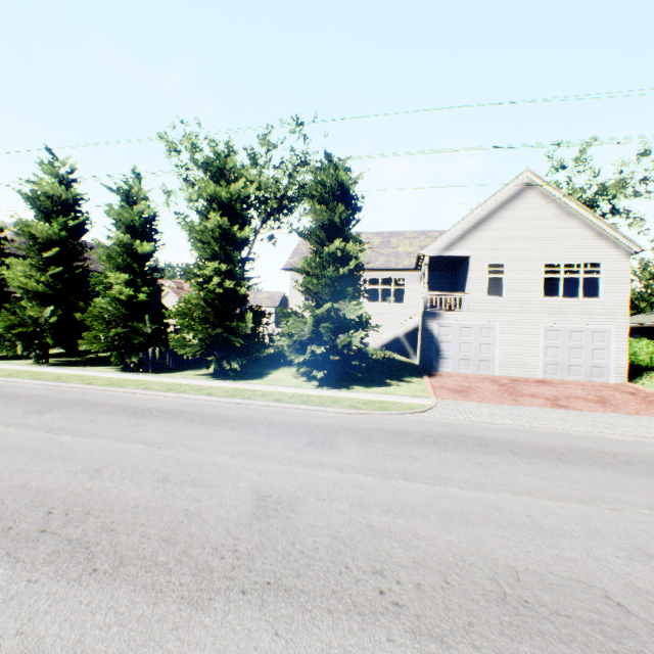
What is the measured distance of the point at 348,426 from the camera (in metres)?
8.91

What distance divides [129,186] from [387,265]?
670 inches

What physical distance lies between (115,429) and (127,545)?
489cm

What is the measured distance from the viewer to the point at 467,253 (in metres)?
18.6

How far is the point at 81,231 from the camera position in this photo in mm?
19594

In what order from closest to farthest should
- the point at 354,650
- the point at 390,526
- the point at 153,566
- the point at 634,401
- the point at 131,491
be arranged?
the point at 354,650 → the point at 153,566 → the point at 390,526 → the point at 131,491 → the point at 634,401

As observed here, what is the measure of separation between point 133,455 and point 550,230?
2106 cm

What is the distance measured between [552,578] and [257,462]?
15.2 feet

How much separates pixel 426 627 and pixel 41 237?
24.1 metres

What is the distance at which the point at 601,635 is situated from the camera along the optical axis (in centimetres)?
286

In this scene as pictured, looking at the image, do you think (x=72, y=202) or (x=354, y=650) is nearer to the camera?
(x=354, y=650)

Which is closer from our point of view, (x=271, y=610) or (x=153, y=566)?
(x=271, y=610)

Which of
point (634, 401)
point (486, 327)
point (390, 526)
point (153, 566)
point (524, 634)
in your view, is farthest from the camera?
point (486, 327)

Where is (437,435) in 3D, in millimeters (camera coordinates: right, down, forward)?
(2821, 2769, 8320)

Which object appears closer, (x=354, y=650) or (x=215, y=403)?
(x=354, y=650)

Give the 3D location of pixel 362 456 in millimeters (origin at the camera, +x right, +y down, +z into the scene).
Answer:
(728, 2670, 6754)

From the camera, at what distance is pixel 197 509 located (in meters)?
4.55

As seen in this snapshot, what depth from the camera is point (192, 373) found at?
17625mm

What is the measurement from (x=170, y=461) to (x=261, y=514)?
2.56 meters

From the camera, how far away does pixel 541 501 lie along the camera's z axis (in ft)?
17.0

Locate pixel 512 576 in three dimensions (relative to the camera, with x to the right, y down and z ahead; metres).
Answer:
(1.99, 2.69, 3.52)

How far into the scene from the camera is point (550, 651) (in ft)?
8.84

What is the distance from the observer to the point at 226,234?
15.7 m
